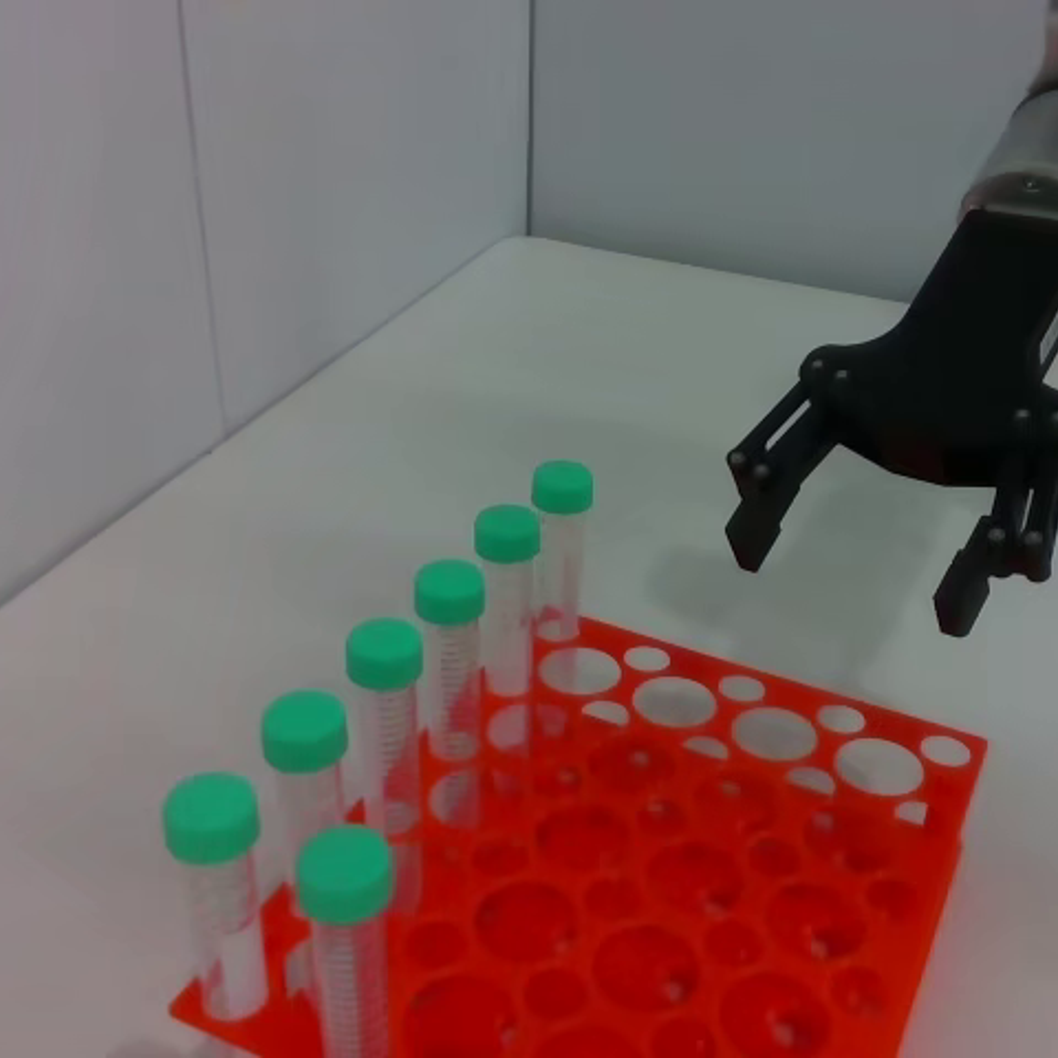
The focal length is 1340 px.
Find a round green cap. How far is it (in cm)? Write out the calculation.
Position in the image: (212, 810)
Edge pixels: (164, 819), (258, 819)
Size in pixels = 258 - 164 = 94 px
Real size ≈ 2.0 cm
Distance from the camera = focal length × real size / size in pixels = 1340 × 2.0 / 94 = 28.5 cm
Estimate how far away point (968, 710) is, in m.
0.549
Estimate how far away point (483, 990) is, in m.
0.352
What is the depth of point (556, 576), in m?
0.465
